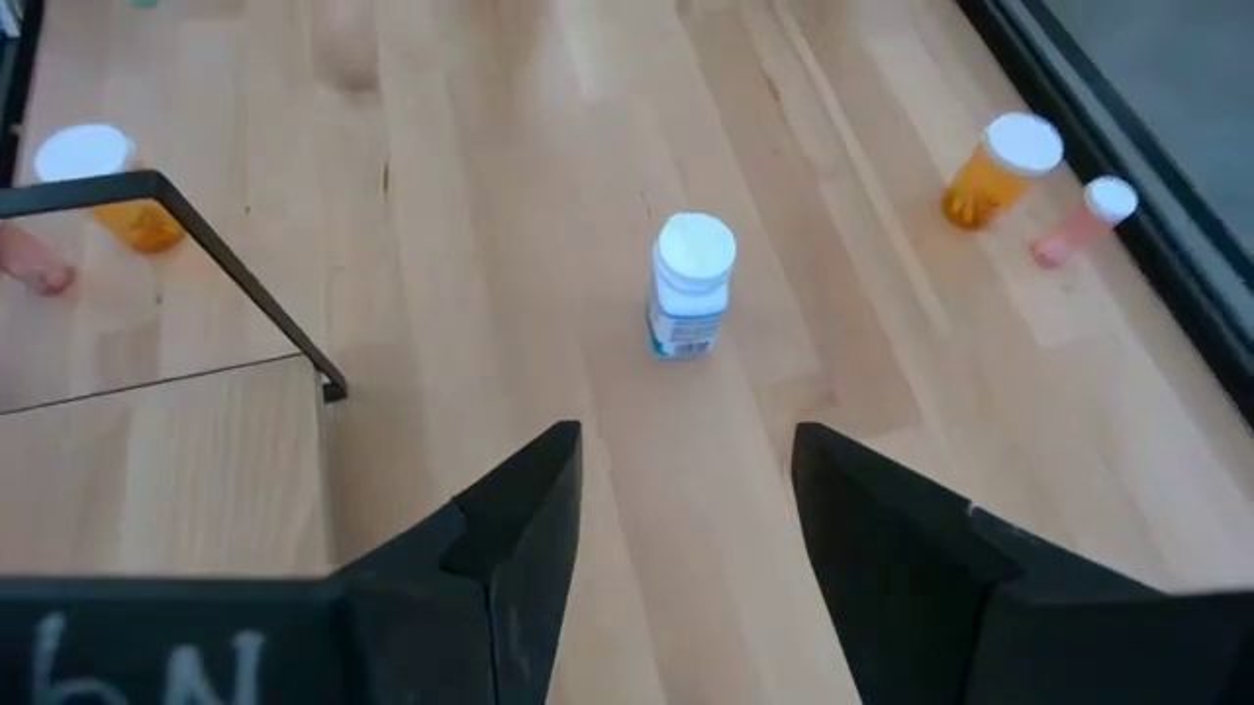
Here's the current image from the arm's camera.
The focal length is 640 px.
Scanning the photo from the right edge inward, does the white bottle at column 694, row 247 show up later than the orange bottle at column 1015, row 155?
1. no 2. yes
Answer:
2
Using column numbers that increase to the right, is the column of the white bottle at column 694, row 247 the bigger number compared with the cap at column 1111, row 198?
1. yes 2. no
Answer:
2
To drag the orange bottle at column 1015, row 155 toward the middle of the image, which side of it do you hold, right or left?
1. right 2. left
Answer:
2
